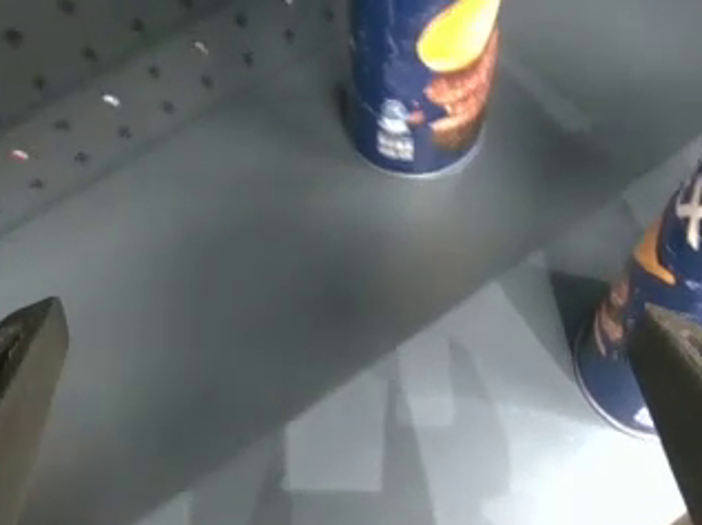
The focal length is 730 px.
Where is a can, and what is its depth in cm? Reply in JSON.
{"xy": [426, 3], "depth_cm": 25.5}
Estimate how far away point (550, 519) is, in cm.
28.3
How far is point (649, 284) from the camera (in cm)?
23.1
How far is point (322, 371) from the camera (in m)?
0.32
